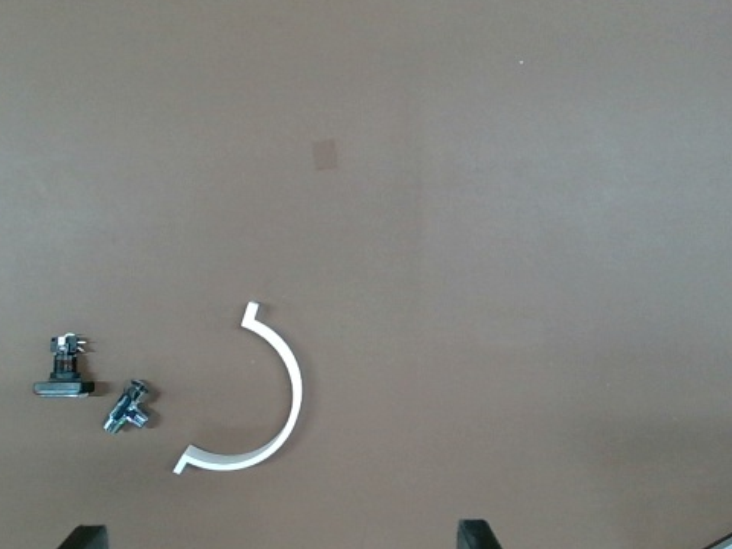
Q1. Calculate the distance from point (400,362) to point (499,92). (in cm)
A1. Approx. 28.9 cm.

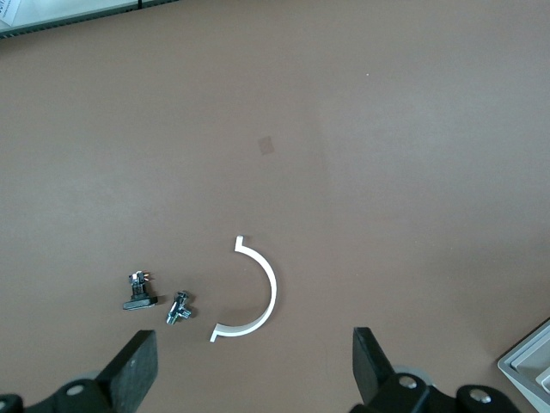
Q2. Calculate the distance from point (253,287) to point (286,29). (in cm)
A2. Approx. 46.1 cm.

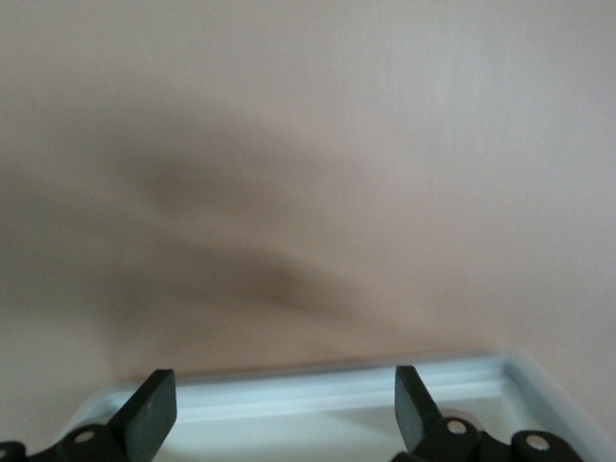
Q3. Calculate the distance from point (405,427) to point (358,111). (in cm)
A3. Approx. 15.4 cm.

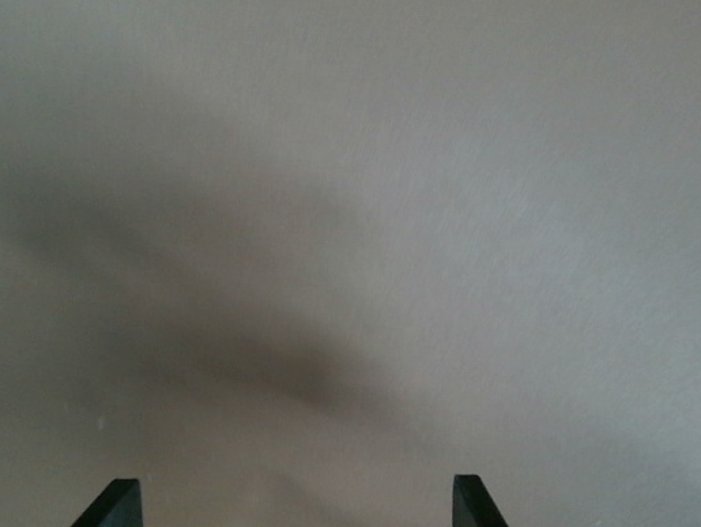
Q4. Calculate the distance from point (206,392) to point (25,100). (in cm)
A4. Approx. 13.1 cm.

